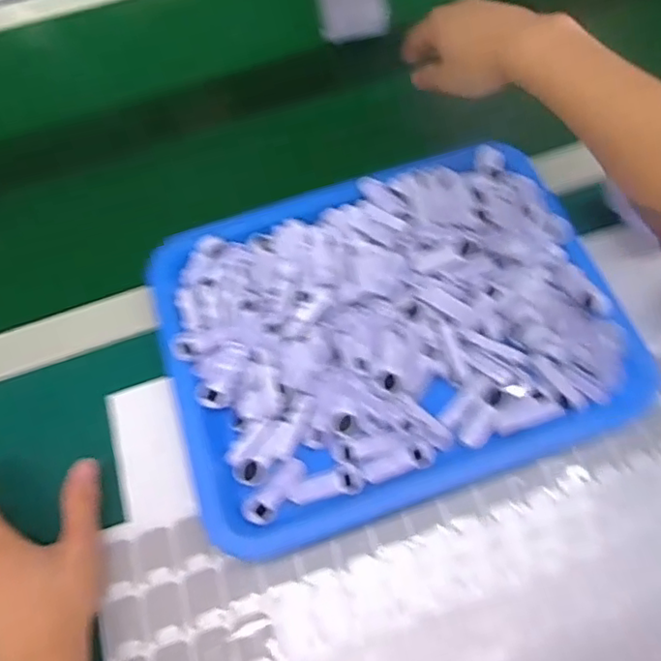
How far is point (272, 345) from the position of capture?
17.92 inches

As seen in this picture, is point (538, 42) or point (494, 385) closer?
point (538, 42)

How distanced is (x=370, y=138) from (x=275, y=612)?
531 mm

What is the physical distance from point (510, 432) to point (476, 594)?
10.9 cm

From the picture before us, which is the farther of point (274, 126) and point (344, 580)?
point (274, 126)

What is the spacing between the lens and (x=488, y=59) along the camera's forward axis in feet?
1.307

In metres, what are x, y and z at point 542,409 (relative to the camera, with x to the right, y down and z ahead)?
(0.153, 0.057, 0.430)

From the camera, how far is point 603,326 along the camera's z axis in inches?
17.03

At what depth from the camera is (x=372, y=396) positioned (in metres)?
0.434

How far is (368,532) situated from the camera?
418 mm

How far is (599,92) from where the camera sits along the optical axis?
339 mm

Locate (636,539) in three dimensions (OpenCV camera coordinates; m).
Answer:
(0.207, 0.141, 0.404)

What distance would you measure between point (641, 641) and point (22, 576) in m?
0.386

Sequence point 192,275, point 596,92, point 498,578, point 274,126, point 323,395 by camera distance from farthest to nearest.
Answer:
point 274,126 → point 192,275 → point 323,395 → point 498,578 → point 596,92

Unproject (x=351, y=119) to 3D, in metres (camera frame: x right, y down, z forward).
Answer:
(0.026, -0.255, 0.719)

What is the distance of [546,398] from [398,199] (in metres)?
0.195

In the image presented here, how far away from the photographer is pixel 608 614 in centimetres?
38.2

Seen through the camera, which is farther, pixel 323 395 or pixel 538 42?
pixel 323 395

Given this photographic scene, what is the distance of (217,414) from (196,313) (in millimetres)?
82

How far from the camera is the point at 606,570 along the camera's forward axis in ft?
1.302

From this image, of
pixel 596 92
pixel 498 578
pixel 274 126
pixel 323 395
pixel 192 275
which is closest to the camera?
pixel 596 92

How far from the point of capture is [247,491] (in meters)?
0.432

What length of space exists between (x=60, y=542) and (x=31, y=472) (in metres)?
0.057
